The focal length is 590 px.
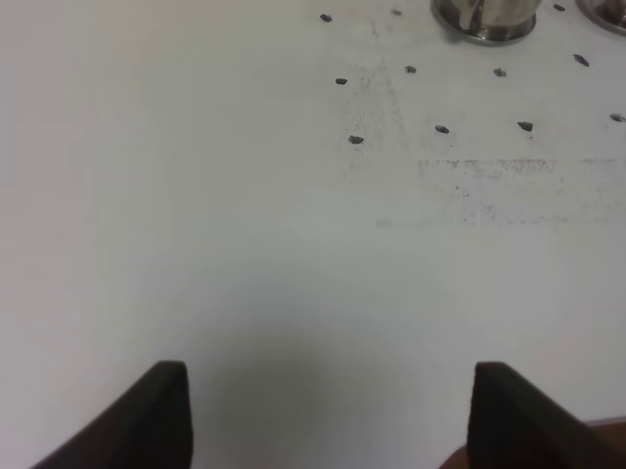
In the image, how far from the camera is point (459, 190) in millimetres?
435

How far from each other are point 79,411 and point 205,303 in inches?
3.53

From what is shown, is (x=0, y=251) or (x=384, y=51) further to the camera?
(x=384, y=51)

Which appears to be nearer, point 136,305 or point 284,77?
point 136,305

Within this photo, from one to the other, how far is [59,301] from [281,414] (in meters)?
0.15

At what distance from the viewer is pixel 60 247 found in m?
0.37

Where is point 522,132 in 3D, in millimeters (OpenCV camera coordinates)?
(163, -84, 476)

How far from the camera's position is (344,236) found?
1.316 ft

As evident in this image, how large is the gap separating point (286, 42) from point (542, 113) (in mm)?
221

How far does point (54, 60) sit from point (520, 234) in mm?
376

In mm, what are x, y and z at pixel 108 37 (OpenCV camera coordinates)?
(-171, -164, 488)

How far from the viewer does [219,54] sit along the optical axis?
19.35 inches

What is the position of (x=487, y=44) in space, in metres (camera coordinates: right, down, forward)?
(0.150, -0.172, 0.529)

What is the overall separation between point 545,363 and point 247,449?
0.605ft

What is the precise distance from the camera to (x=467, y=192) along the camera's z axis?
0.43m

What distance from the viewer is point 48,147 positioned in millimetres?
418

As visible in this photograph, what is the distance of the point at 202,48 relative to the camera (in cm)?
49.4

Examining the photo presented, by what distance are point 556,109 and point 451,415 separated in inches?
11.24

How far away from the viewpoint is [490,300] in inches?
15.13

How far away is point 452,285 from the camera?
1.274 feet

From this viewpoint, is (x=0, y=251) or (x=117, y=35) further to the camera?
(x=117, y=35)
